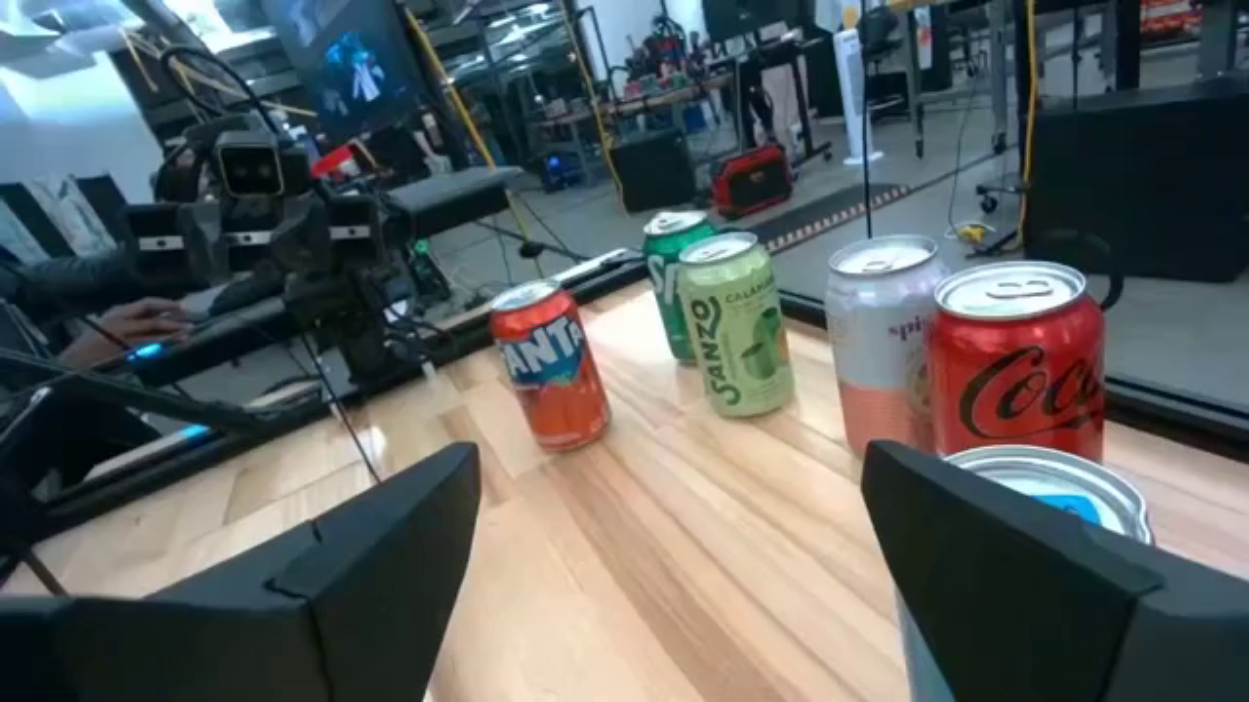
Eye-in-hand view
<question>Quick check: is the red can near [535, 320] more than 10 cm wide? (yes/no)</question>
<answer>no</answer>
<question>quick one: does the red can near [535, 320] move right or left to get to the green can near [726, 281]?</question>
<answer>right</answer>
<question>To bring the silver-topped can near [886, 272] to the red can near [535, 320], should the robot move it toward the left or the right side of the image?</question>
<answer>left</answer>
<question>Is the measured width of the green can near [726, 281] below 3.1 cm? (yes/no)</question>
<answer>no</answer>
